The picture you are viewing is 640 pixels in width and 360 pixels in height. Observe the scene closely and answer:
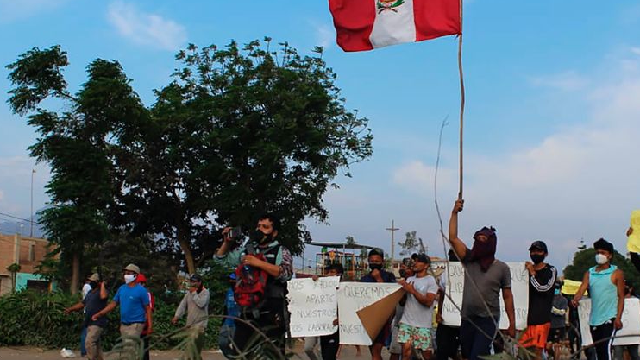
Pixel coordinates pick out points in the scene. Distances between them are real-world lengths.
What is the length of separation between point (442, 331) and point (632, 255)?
244 cm

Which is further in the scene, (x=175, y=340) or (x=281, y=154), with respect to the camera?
(x=281, y=154)

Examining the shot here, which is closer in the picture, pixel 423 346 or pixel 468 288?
pixel 468 288

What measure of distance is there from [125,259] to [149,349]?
4060 cm

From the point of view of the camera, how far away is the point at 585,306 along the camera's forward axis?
15.4 m

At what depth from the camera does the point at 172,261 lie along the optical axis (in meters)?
44.4

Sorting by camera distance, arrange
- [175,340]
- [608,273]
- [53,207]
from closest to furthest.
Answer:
[175,340] < [608,273] < [53,207]

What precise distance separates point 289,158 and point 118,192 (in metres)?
8.04

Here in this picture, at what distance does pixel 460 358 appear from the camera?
523 inches

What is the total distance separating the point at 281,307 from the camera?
790 cm

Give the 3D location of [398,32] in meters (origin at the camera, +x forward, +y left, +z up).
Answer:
(9.69, -0.87, 1.62)

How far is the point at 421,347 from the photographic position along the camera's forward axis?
10.8 m

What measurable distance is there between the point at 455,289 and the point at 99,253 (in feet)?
94.2

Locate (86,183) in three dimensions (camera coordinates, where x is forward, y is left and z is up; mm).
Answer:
(33713, 8669, -138)

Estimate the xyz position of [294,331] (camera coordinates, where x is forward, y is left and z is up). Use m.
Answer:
(12.51, 0.36, -2.15)

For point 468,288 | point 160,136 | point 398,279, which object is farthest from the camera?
point 160,136

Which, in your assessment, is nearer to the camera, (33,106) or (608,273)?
(608,273)

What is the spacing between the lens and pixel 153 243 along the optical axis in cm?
4424

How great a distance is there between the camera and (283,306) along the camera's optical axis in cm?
790

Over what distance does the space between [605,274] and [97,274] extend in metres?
8.86

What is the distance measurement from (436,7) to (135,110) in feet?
95.1

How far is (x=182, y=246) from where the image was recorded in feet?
141

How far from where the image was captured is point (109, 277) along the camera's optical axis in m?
40.4
